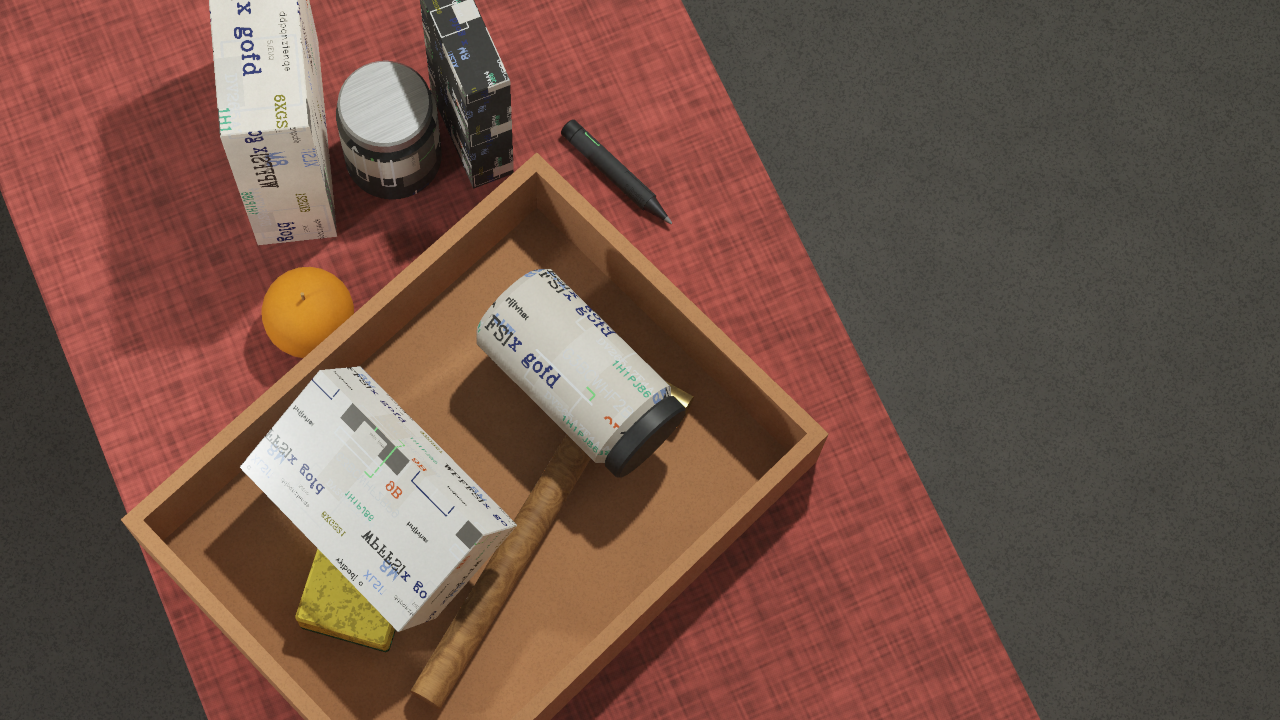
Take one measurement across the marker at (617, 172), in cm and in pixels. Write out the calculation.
Actual size ≈ 11.3 cm
Edge pixels: (565, 124), (671, 223)
Apparent size = √((671 − 565)² + (223 − 124)²) = 145 px
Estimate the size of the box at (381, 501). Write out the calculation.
Actual size ≈ 17.3 cm
Edge pixels: (289, 407), (464, 585)
Apparent size = √((464 − 289)² + (585 − 407)²) = 250 px
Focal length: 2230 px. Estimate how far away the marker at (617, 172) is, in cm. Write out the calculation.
Distance = focal length × actual size / apparent size = 2230 × 11.3 / 145 = 173.8 cm
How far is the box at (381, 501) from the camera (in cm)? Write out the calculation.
Distance = focal length × actual size / apparent size = 2230 × 17.3 / 250 = 154.3 cm
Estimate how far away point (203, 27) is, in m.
1.75
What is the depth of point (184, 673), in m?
2.20
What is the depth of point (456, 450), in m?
1.65
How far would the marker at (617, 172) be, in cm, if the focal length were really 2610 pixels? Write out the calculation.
Distance = focal length × actual size / apparent size = 2610 × 11.3 / 145 = 203.4 cm
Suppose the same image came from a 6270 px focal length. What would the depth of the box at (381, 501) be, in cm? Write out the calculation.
Distance = focal length × actual size / apparent size = 6270 × 17.3 / 250 = 433.9 cm
